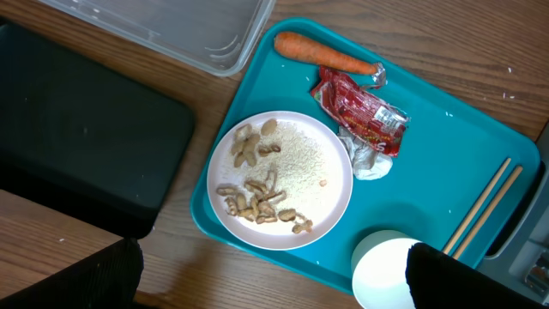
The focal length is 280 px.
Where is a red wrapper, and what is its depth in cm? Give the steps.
Location: (361, 112)
Edges: (320, 83), (400, 140)
Size in the image = sqrt((400 - 320)^2 + (140 - 83)^2) = 98 px
True size: about 12.2 cm
Depth = focal length * true size / size in the image = 280 * 12.2 / 98 = 34.9 cm
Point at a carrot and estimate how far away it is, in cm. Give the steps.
Location: (296, 46)
Edges: (274, 38), (364, 74)
Size in the image = sqrt((364 - 274)^2 + (74 - 38)^2) = 97 px
True size: about 11.7 cm
Depth = focal length * true size / size in the image = 280 * 11.7 / 97 = 33.8 cm
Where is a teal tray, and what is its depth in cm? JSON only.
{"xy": [458, 144], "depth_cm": 37.7}
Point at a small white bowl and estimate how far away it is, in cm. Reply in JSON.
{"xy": [380, 254], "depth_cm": 39.7}
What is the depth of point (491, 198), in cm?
39.4
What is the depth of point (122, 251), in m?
0.084
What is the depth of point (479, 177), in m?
0.388
